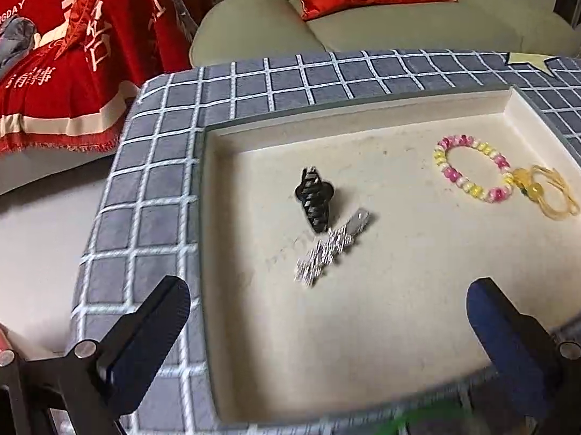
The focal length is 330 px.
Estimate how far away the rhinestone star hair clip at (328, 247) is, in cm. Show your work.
Physical size ≈ 6.7 cm
Edge pixels: (297, 281), (365, 209)
Size in pixels = √((365 - 297)² + (281 - 209)²) = 99 px
Depth = focal length × physical size / size in pixels = 330 × 6.7 / 99 = 22.3 cm
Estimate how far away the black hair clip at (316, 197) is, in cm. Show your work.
Physical size ≈ 3.7 cm
Edge pixels: (303, 170), (328, 220)
Size in pixels = √((328 - 303)² + (220 - 170)²) = 56 px
Depth = focal length × physical size / size in pixels = 330 × 3.7 / 56 = 21.8 cm
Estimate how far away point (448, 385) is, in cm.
15.4
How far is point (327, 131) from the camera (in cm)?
27.7
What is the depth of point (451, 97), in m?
0.280
